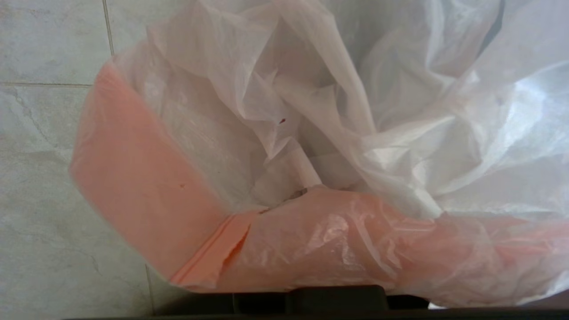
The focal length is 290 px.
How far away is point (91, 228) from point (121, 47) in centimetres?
25.1

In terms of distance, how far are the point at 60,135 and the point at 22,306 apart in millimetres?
298

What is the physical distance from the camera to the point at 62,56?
0.28m

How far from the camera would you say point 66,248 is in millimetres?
395

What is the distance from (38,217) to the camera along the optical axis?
0.36m

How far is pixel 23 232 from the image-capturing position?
36.1 centimetres

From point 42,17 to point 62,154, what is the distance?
14.4cm

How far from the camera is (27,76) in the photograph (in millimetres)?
276

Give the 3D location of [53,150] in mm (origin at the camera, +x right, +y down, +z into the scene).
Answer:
(-259, -14, 321)

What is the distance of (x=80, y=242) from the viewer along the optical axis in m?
0.40

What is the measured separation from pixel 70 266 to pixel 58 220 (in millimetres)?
89

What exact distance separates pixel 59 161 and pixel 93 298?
0.860 feet

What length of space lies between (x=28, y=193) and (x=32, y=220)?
1.71 inches

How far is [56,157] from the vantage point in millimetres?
326

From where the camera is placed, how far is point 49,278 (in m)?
0.41

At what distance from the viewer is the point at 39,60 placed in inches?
10.71

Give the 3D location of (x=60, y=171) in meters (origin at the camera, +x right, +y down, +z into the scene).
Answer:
(-0.263, 0.010, 0.335)

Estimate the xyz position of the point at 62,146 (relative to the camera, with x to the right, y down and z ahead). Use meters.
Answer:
(-0.250, -0.018, 0.322)
